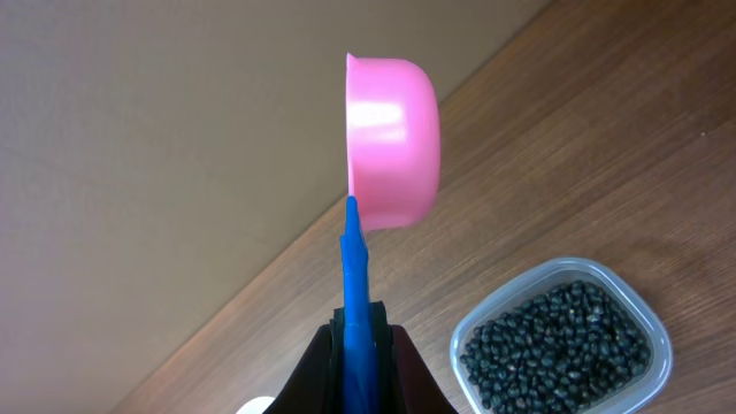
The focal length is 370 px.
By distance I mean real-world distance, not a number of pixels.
The spot at (380, 23) and the spot at (544, 393) are 40.7 centimeters apart.
In this image, the depth of the spot at (188, 230) is roughly 54.8 centimeters.
The spot at (380, 23) lies at roughly 42.6 centimeters from the camera.
Comparing the spot at (544, 393) with the spot at (213, 70), the object at greater depth is the spot at (213, 70).
